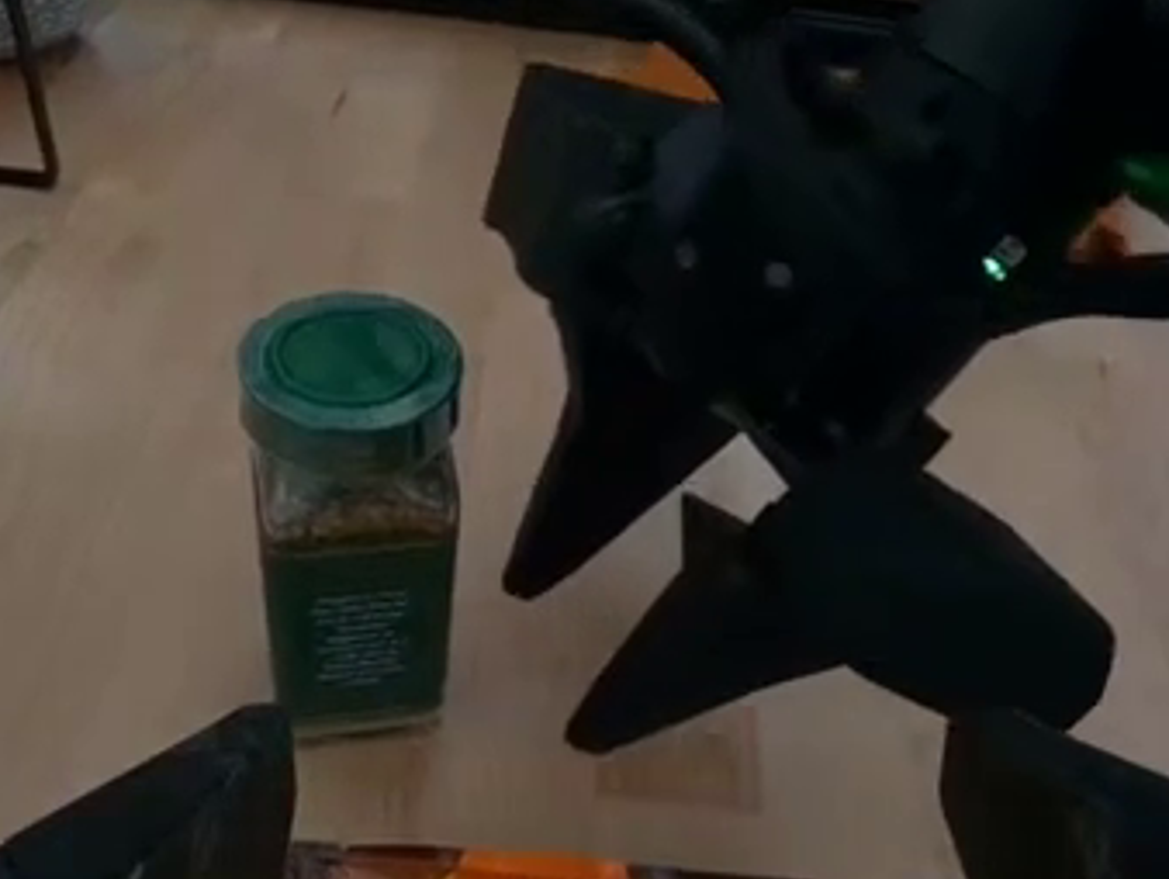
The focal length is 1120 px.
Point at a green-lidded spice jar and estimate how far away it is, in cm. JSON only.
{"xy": [351, 520], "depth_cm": 22.6}
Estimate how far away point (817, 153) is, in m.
0.208
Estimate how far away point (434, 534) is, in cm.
23.5
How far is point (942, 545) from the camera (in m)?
0.177
